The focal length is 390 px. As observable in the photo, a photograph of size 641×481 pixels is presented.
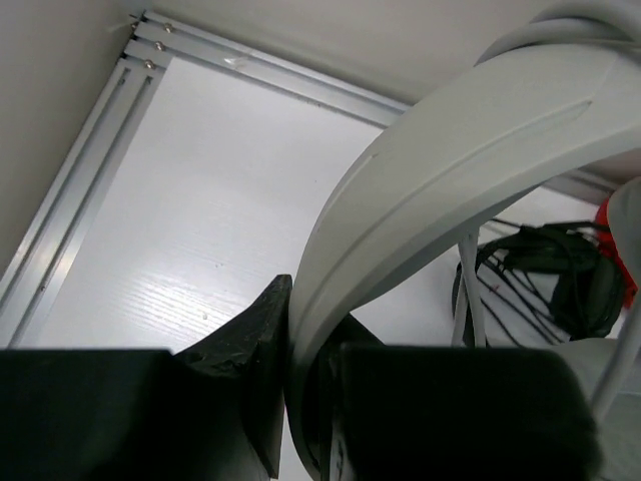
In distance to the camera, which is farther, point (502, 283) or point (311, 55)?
point (311, 55)

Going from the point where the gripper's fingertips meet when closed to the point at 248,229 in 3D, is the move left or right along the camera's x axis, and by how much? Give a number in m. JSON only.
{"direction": "left", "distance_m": 0.075}

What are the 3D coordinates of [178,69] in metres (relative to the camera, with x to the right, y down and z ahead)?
(-0.175, -0.215, 0.482)

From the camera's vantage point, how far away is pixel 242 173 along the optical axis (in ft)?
1.51

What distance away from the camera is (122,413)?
1.27 inches

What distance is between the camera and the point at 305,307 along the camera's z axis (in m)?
0.10

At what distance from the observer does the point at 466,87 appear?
9.3cm

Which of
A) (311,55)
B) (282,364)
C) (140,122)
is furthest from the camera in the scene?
(311,55)

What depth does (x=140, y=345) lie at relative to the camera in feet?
1.35

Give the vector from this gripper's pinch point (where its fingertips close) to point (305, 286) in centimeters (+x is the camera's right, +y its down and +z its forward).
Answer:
(0.2, -0.6, -4.7)

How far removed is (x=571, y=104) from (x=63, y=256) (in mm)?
483

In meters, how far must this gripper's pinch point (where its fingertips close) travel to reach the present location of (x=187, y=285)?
0.31

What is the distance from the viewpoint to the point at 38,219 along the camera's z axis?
1.439 ft

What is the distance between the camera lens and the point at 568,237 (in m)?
0.41

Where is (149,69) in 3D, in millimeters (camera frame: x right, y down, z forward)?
(-214, -219, 489)

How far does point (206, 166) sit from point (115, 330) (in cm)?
20.5

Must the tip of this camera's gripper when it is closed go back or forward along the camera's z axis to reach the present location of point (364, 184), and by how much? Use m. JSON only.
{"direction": "back", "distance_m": 0.051}

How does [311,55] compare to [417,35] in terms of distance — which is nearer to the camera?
[417,35]

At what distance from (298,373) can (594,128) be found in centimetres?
8.2

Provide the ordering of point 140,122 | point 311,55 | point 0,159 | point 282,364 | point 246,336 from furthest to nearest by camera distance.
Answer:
point 311,55
point 140,122
point 0,159
point 282,364
point 246,336

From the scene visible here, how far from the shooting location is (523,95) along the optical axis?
82mm

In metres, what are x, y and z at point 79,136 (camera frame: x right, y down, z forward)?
(-0.288, -0.128, 0.466)

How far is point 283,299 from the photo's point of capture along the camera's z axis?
122mm

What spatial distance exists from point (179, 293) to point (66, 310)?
118 millimetres

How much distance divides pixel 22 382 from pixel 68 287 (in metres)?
0.46

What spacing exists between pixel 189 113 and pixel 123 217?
146 millimetres
